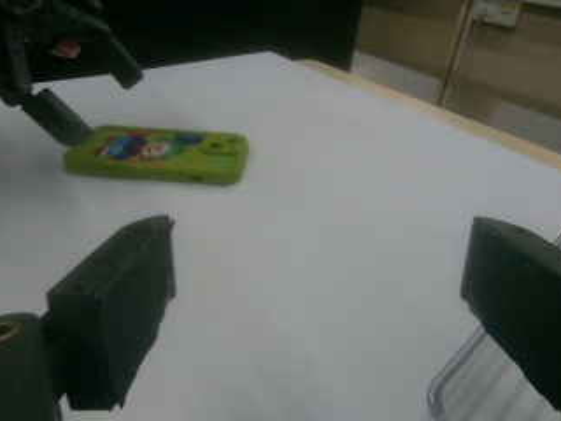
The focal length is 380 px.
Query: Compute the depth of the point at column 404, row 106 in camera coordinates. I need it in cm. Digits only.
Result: 54.0
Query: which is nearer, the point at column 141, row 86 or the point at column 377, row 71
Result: point at column 141, row 86
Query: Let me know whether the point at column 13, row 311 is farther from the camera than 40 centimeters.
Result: no
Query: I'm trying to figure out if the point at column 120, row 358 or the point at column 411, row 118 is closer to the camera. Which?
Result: point at column 120, row 358
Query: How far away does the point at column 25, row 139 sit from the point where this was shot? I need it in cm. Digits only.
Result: 36.5
